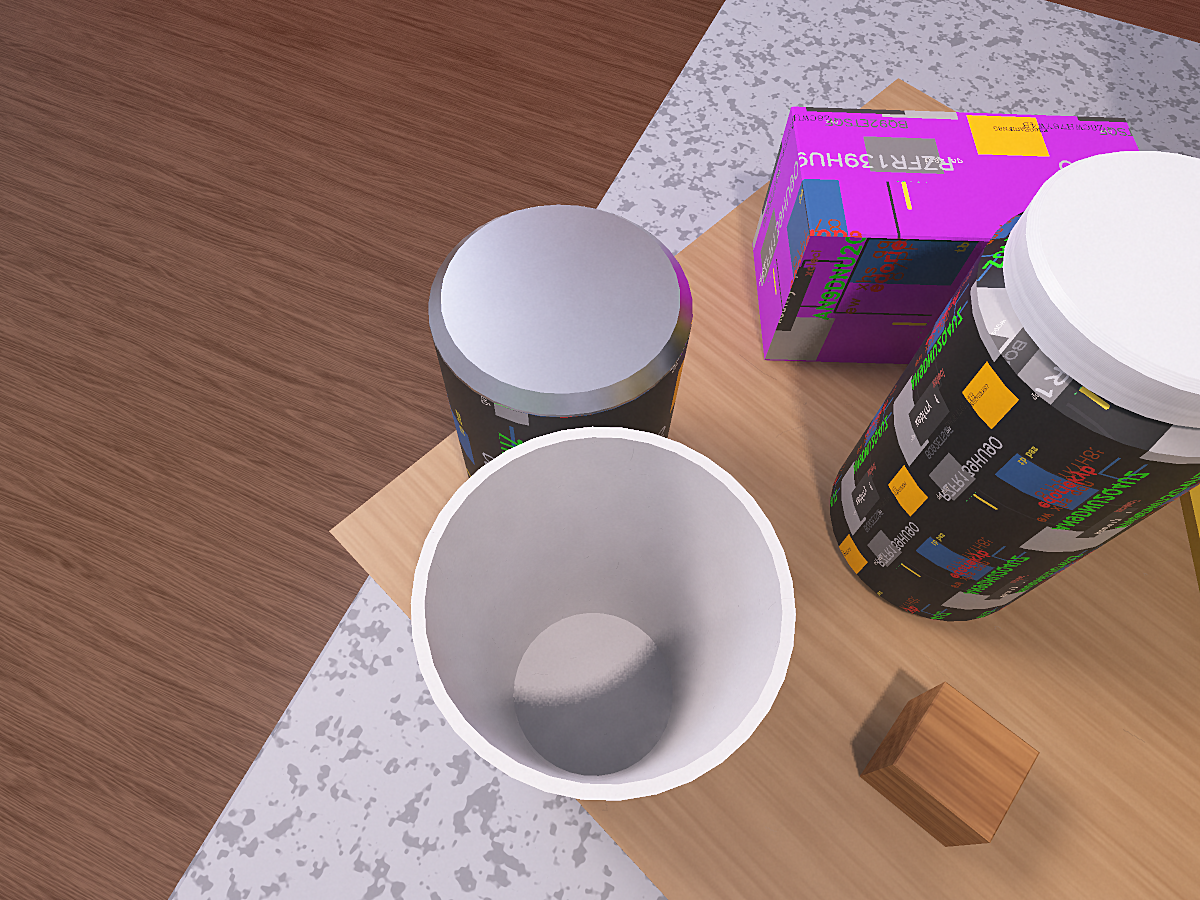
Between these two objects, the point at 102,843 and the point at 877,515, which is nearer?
the point at 877,515

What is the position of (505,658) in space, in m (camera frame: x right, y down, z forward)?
(-0.031, 0.067, 0.258)

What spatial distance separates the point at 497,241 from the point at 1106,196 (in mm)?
153

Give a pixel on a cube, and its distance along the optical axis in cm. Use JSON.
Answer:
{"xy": [950, 767], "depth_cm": 23.8}

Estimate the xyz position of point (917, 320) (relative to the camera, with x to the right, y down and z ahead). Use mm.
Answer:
(127, -52, 319)

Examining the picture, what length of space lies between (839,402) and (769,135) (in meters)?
0.163

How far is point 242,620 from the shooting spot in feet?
3.051

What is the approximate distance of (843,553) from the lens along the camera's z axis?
0.297 m

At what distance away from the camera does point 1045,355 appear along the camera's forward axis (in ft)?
0.594

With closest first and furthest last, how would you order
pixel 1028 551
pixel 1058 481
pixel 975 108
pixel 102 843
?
pixel 1058 481
pixel 1028 551
pixel 975 108
pixel 102 843

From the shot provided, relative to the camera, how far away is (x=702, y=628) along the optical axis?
0.782ft

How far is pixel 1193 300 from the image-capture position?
170 mm

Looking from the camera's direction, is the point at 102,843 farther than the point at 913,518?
Yes

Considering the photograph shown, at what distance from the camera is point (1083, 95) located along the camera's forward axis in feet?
1.432

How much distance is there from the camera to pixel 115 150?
128.3 centimetres

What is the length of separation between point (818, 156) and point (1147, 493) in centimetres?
16.6

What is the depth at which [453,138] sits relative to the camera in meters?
1.320

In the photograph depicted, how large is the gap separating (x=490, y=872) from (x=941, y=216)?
268mm
